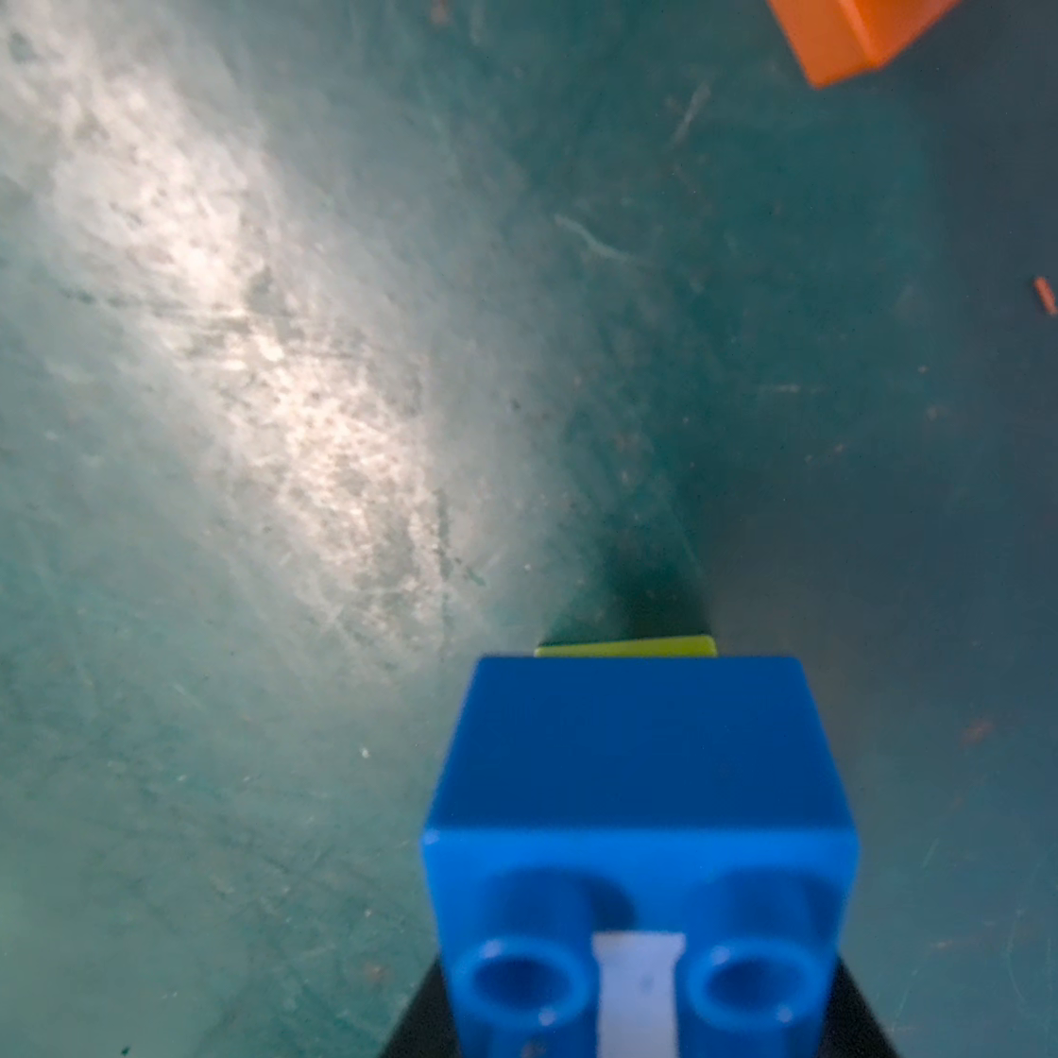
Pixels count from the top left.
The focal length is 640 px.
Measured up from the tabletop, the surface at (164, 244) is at 0.0 inches.
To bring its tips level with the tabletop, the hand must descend 1.3 inches.
